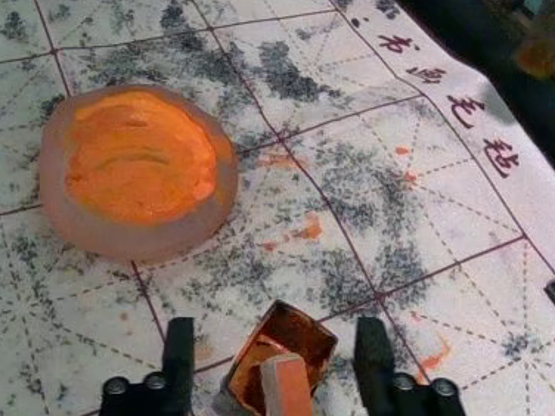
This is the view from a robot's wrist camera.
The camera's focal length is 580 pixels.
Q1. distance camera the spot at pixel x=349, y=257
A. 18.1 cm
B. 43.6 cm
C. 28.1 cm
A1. C

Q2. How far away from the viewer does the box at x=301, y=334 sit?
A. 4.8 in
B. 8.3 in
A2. B

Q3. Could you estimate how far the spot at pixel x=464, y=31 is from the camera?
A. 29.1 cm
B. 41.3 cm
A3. B

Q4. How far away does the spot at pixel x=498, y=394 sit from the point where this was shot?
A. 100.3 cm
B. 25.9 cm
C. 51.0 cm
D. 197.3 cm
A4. B

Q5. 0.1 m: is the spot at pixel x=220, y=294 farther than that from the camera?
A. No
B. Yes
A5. B

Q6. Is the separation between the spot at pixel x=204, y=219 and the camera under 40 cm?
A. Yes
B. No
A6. A

